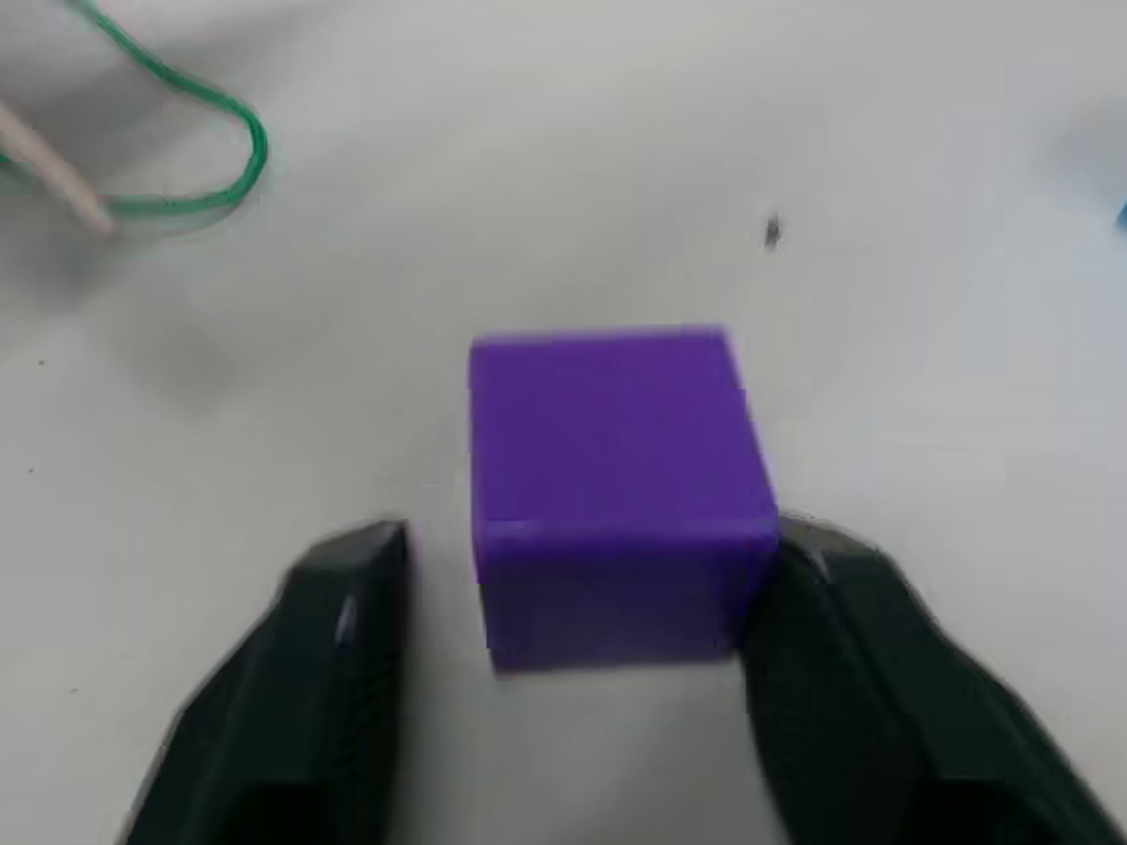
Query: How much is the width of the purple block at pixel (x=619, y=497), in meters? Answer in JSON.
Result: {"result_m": 0.028}
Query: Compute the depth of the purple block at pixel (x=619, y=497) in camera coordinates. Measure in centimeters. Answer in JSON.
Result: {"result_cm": 7.5}
